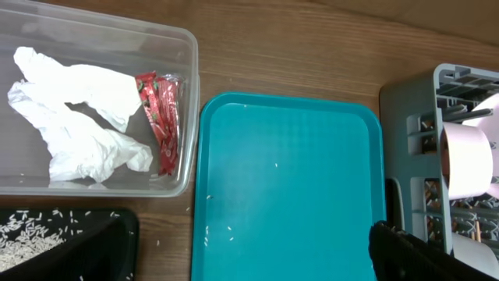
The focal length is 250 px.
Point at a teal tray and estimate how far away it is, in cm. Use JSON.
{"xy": [226, 229], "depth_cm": 35.9}
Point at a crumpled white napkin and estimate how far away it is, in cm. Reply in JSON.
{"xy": [78, 117], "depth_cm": 31.1}
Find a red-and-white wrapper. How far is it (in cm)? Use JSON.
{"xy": [159, 117], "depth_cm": 33.5}
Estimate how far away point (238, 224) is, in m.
0.364
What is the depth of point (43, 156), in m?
0.319
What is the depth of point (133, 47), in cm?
33.6
